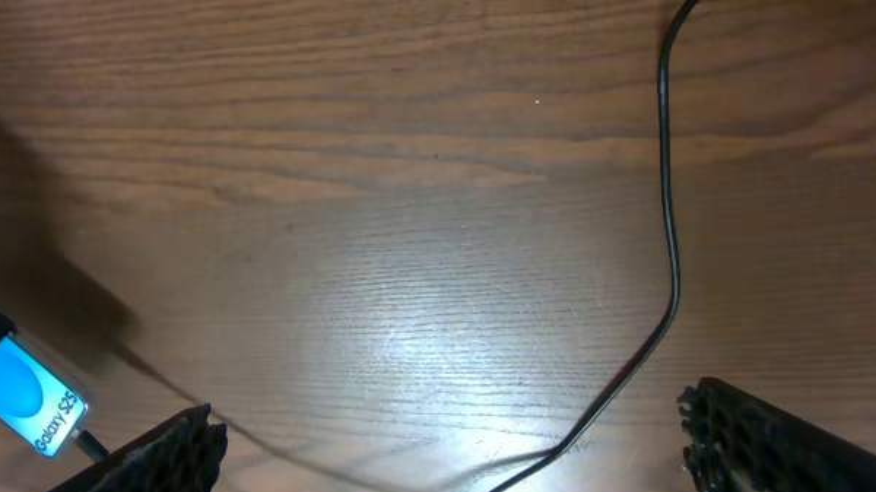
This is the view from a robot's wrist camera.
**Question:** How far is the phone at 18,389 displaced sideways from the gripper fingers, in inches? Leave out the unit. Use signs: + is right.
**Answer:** -10.7

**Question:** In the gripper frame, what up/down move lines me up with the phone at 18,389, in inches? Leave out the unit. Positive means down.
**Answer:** 5.2

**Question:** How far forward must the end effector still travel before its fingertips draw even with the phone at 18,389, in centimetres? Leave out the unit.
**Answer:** 16.9

